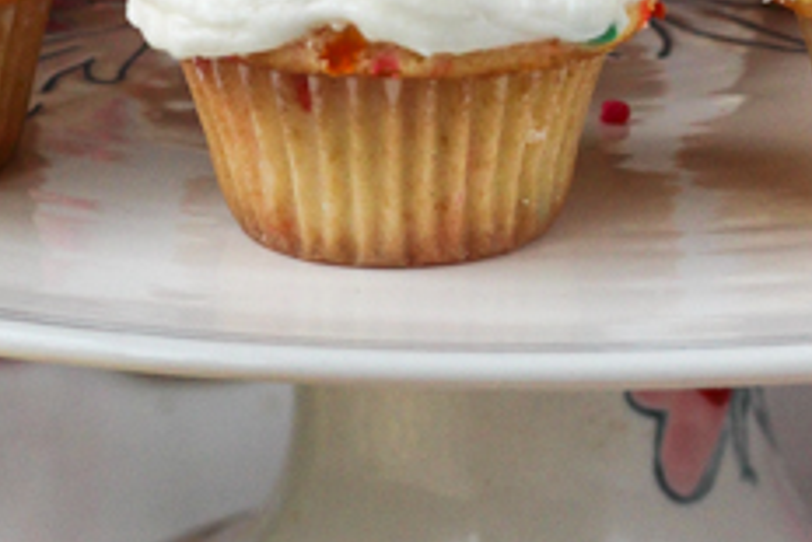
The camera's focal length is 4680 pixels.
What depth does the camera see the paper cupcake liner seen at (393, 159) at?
Its depth is about 22.2 inches.
